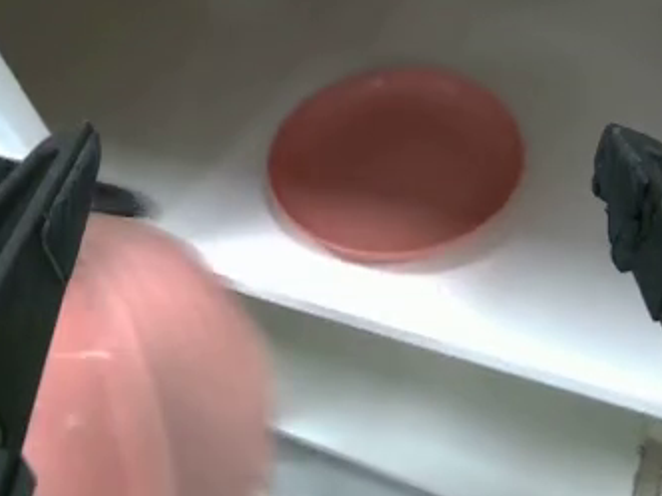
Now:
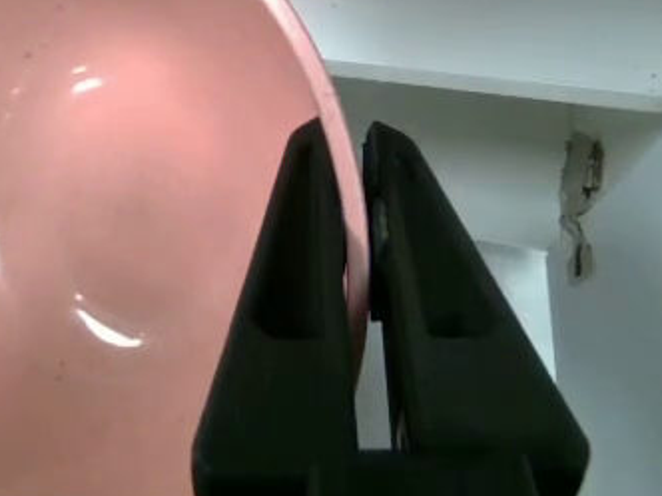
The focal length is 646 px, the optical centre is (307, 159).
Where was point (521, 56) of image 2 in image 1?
[598, 364]
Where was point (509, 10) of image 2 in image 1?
[589, 322]
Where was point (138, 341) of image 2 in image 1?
out of view
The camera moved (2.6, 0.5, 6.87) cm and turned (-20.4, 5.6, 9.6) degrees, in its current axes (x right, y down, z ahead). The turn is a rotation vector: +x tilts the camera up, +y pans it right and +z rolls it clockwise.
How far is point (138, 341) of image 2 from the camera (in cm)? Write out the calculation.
Match in image 1: out of view, so can't triangulate
Estimated depth ≈ 17.4 cm
